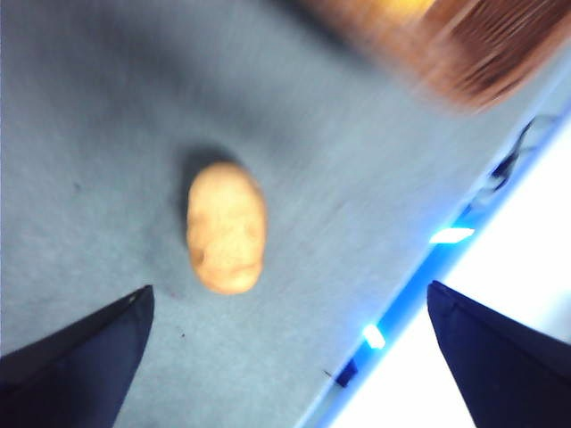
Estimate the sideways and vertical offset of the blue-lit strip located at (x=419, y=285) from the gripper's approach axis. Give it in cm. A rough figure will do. 11 centimetres to the right and 11 centimetres down.
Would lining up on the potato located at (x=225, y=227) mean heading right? No.
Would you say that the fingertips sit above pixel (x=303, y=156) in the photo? No.
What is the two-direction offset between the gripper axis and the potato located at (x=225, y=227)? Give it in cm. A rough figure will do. 5 centimetres to the left and 4 centimetres down.
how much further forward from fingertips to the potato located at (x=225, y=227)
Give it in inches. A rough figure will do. 6 inches.
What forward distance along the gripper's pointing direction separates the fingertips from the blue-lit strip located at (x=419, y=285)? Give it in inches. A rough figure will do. 8 inches.
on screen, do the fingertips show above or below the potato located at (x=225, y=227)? Below.
